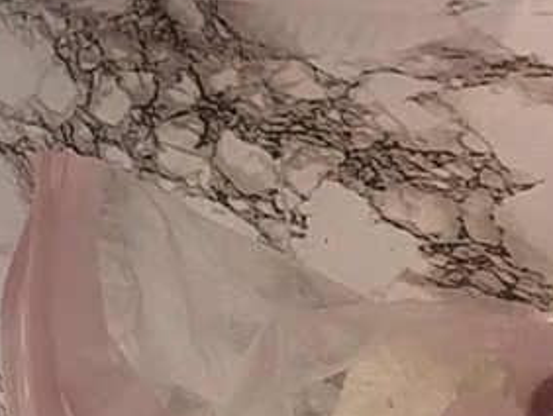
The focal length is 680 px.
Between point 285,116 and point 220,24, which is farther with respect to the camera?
point 220,24

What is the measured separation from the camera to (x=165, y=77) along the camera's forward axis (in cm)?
36.0

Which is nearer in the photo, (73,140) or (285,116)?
(285,116)

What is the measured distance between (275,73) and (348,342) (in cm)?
13.7

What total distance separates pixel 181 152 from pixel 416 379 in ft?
0.532

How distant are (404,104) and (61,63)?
0.209m

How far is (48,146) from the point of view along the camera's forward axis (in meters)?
0.375

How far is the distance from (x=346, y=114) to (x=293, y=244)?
0.216 feet

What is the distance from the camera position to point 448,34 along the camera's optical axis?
312 mm

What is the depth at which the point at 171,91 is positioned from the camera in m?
0.355

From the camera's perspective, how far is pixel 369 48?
0.323 m

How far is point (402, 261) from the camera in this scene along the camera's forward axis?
29.2 cm

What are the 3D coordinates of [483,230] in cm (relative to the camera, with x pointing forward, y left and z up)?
(28.4, -9.0, -1.1)

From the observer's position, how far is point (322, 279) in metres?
0.302

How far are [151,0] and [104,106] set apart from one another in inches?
2.73

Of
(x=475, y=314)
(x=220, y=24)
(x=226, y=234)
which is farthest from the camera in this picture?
(x=220, y=24)

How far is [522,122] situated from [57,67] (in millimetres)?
267

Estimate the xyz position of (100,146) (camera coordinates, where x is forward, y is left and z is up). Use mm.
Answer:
(362, 96, 34)

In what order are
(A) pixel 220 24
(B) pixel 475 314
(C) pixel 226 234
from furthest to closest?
(A) pixel 220 24, (C) pixel 226 234, (B) pixel 475 314

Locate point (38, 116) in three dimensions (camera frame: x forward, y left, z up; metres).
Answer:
(0.384, 0.142, 0.054)

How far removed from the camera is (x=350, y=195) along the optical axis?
0.308 m

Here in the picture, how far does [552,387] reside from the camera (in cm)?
26.7

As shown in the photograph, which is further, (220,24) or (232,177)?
(220,24)
